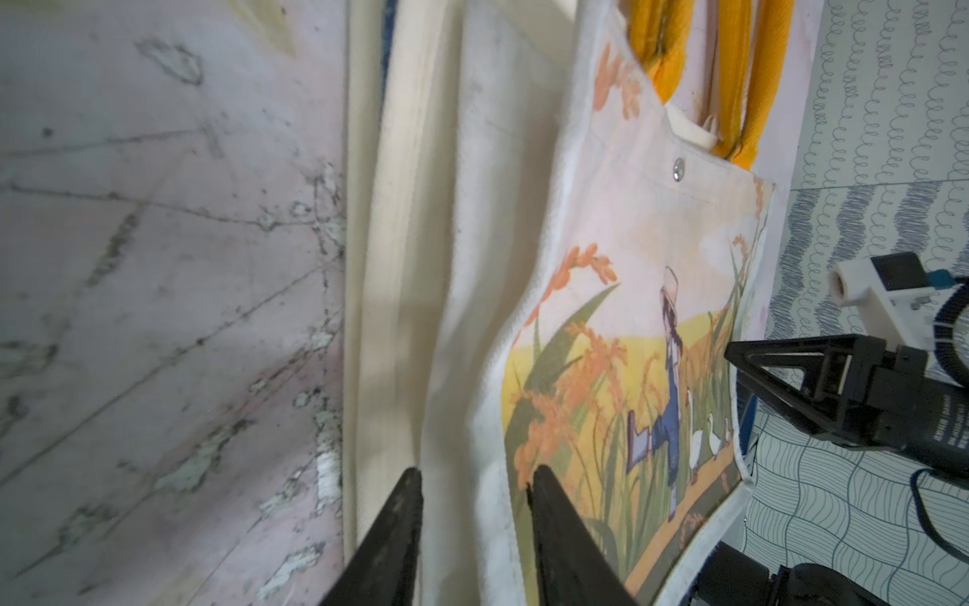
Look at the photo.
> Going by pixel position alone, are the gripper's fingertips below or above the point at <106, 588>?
The gripper's fingertips appear above the point at <106, 588> in the picture.
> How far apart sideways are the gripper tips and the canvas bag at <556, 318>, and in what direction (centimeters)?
It comes to 3.1 cm to the right.
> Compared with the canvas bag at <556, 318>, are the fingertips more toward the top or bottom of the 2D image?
The fingertips are nearer the bottom of the 2D image than the canvas bag at <556, 318>.
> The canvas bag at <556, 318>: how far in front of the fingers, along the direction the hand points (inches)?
2.1 in in the pointing direction.
